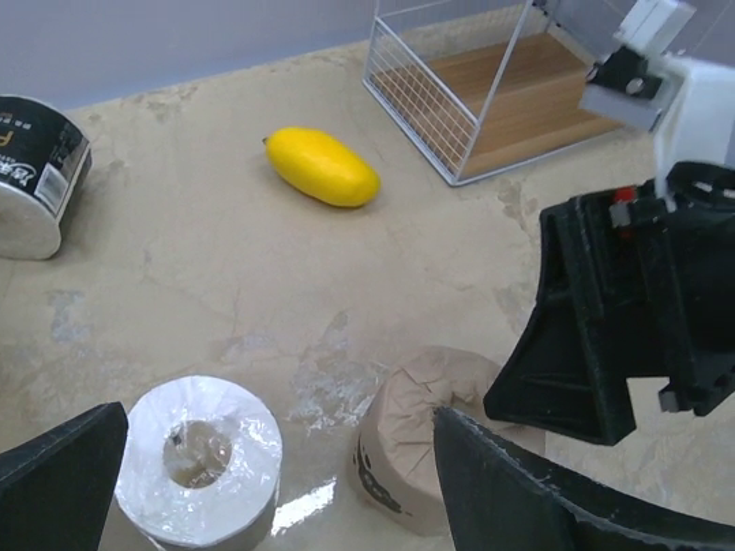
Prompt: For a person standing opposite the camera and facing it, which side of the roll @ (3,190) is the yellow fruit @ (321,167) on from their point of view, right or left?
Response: Left

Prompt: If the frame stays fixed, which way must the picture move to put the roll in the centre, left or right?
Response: Right

